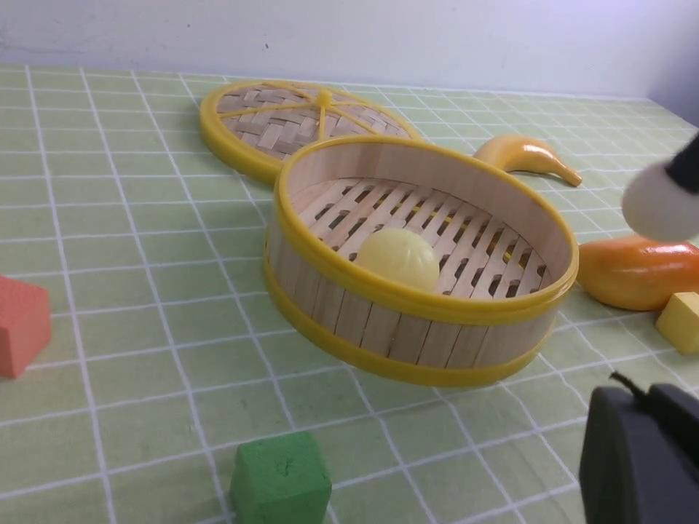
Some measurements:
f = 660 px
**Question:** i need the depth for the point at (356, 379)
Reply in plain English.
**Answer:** From where the picture was taken, the point at (356, 379) is about 40.4cm away.

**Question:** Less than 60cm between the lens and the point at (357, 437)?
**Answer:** Yes.

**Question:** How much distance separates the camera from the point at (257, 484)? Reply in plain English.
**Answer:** The point at (257, 484) lies at roughly 29.0cm from the camera.

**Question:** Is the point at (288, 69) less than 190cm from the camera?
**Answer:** Yes.

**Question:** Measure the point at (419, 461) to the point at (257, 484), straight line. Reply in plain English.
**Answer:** The segment joining the point at (419, 461) and the point at (257, 484) has a length of 10.8cm.

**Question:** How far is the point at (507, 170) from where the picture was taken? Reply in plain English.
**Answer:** The distance between the lens and the point at (507, 170) is 67.4cm.

